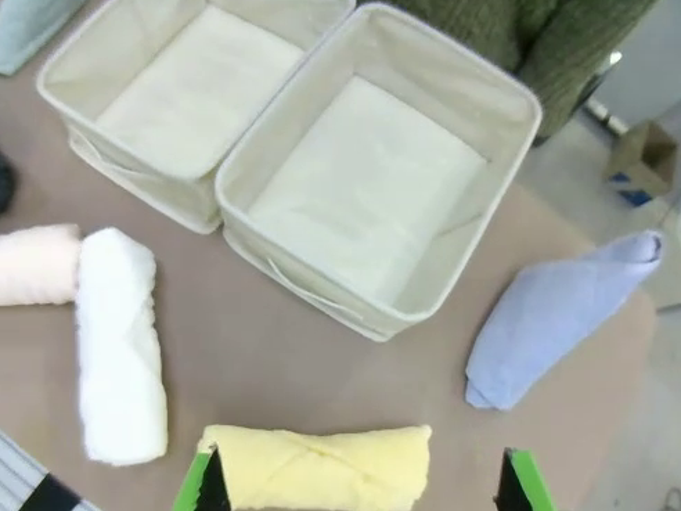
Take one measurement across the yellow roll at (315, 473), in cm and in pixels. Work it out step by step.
True size: about 6.8 cm
Endpoints: (315, 436), (315, 508)
Size in the image = 508 - 436 = 72 px
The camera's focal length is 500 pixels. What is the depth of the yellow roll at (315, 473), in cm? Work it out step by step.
Distance from the camera = focal length * true size / size in the image = 500 * 6.8 / 72 = 47.2 cm
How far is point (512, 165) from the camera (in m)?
0.444
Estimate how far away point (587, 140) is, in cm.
174.9
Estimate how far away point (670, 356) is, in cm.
171.2
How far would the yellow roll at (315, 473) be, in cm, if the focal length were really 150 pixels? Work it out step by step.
Distance from the camera = focal length * true size / size in the image = 150 * 6.8 / 72 = 14.2 cm
